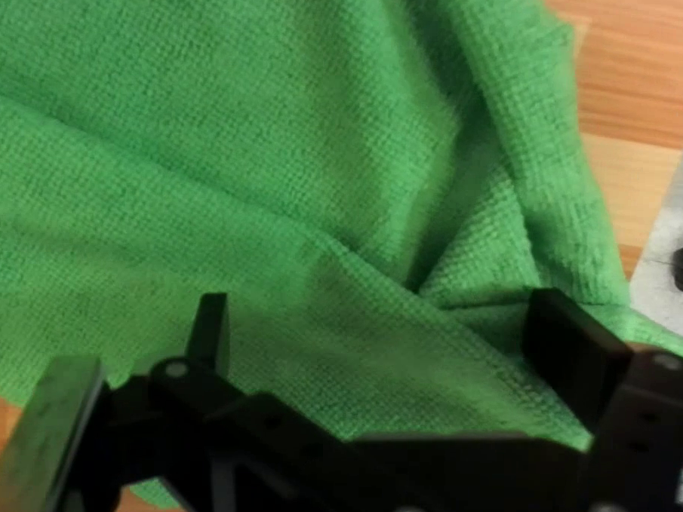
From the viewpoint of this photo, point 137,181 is 6.3 inches away.
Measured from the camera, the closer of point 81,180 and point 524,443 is point 524,443.
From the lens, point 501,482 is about 3.5 inches away.
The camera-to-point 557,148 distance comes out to 6.2 inches.
